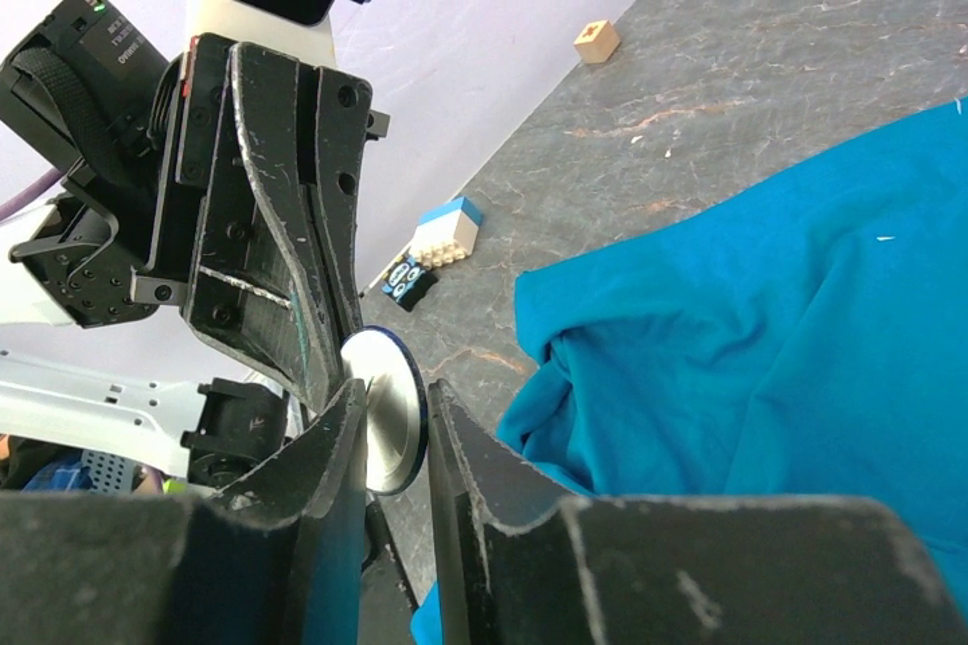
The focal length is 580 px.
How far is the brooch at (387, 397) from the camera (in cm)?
14.3
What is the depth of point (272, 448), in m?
0.466
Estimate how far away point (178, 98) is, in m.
0.198
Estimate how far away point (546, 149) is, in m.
0.609
